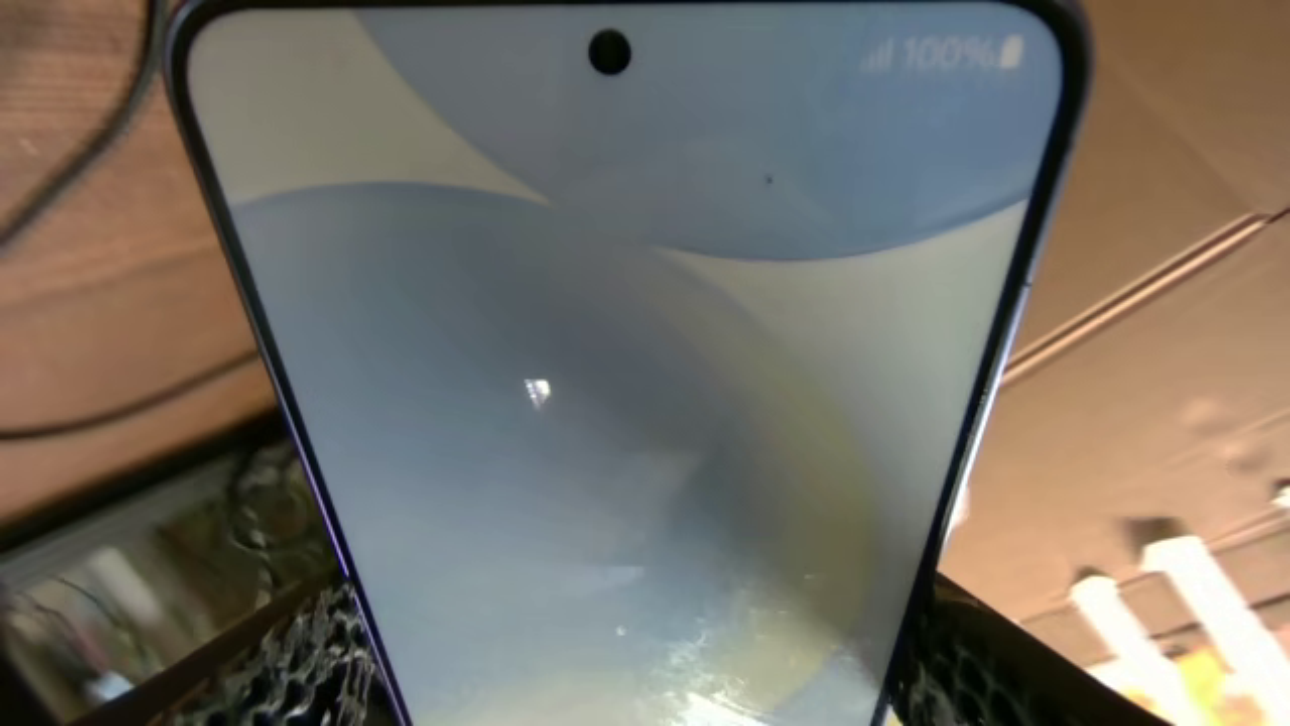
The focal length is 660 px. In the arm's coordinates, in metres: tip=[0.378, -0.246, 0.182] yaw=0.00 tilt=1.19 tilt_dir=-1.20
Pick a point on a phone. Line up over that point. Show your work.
Phone: pixel (629, 232)
Going straight down, the gripper lands at: (639, 596)
Gap right in the image ≈ 0.028 m
Gap up in the image ≈ 0.036 m
Image right, in the arm's axes = (cos(yaw), sin(yaw)) = (cos(0.00), sin(0.00)) = (1.000, 0.000)
Image up, in the arm's axes = (-sin(yaw), cos(yaw)) = (0.000, 1.000)
Move = gap right × image right + gap up × image up = 0.028 × (1.000, 0.000) + 0.036 × (0.000, 1.000) = (0.028, 0.036) m
Goal = tip + move = (0.378, -0.246) + (0.028, 0.036) = (0.406, -0.210) m
Distance to move = √(0.028² + 0.036²) = 0.046 m
Lined up already (within 0.02 m)? 0.046 ≥ 0.02, so no
